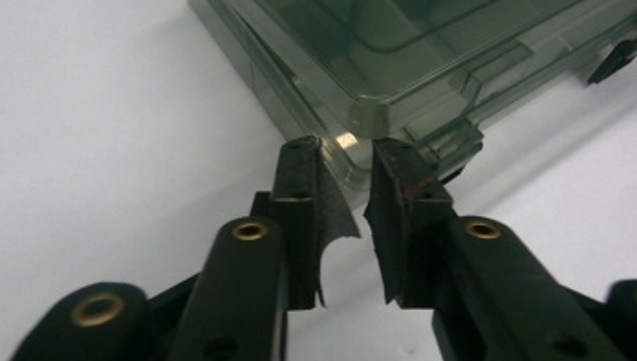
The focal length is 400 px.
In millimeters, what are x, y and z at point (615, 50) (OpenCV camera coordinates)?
(131, -57, 174)

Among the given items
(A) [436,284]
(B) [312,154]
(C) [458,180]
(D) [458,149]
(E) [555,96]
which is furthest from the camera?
(E) [555,96]

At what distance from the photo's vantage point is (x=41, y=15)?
17.4 centimetres

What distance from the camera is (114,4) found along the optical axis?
0.18m

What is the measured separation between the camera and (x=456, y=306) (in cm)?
7.4

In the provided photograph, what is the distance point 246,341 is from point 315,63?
9.5cm

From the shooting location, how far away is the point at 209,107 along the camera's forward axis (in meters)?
0.17

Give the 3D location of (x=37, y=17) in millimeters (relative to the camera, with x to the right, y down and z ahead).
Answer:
(-120, -70, 174)

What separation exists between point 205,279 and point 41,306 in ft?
0.32

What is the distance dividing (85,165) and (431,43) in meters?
0.13

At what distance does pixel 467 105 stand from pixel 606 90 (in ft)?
0.38

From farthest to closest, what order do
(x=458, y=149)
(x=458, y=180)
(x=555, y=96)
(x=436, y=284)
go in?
1. (x=555, y=96)
2. (x=458, y=180)
3. (x=458, y=149)
4. (x=436, y=284)

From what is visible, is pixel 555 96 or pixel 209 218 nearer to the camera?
pixel 209 218

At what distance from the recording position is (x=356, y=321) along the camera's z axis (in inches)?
5.35

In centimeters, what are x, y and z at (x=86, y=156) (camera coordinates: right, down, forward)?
(-8.7, -0.9, 15.0)

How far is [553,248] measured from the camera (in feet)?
0.51

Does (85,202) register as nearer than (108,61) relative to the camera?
Yes

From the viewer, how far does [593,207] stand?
166 millimetres

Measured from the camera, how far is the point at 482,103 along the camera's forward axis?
13.1 cm

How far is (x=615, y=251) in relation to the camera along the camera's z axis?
0.520 ft

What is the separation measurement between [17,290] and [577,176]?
21.9 cm

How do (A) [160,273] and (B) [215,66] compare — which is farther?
(B) [215,66]

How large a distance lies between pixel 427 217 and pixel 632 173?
0.15 metres
